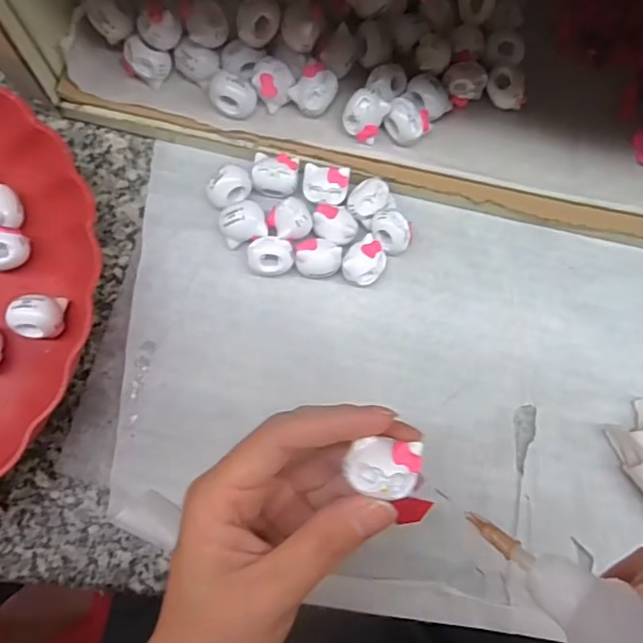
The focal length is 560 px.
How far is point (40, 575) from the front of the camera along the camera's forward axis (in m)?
0.29

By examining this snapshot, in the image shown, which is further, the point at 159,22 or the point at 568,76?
the point at 568,76

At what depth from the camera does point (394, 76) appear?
0.32 metres

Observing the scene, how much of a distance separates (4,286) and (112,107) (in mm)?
115

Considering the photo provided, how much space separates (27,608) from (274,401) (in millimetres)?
474

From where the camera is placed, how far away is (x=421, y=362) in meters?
0.31

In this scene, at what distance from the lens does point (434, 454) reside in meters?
0.30

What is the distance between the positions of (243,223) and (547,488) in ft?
0.72

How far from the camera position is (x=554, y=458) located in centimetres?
30.7

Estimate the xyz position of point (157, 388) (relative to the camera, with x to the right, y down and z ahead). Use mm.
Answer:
(-86, 36, 303)

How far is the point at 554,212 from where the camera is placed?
32.2 centimetres

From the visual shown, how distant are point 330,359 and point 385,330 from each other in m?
0.04

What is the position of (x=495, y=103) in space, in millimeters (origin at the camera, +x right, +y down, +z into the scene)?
(104, -130, 333)

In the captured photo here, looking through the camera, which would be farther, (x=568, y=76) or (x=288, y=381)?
(x=568, y=76)

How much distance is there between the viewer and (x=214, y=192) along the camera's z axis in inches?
12.33

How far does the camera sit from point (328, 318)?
0.32 m

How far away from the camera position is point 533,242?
0.33 m

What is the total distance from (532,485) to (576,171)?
0.19m

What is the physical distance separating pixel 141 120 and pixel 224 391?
0.16 meters

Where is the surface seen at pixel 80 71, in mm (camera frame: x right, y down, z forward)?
(-134, -139, 326)
